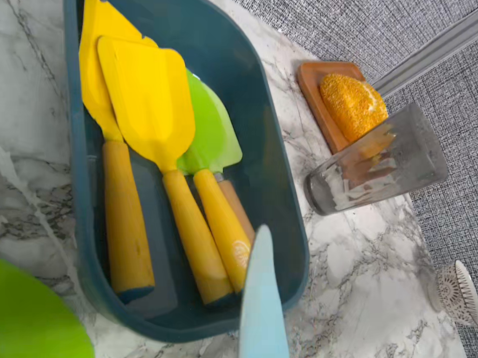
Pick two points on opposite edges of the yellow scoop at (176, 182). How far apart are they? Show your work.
Physical size ~ 18.7 cm
Edges: (136, 42), (211, 302)
Size in the image = sqrt((211 - 136)**2 + (302 - 42)**2) = 271 px
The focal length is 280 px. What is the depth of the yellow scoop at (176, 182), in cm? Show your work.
Depth = focal length * physical size / size in the image = 280 * 18.7 / 271 = 19.3 cm
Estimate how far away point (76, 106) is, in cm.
13.9
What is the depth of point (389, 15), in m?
0.52
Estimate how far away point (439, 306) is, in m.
0.51
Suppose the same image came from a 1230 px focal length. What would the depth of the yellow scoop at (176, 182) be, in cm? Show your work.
Depth = focal length * physical size / size in the image = 1230 * 18.7 / 271 = 84.9 cm
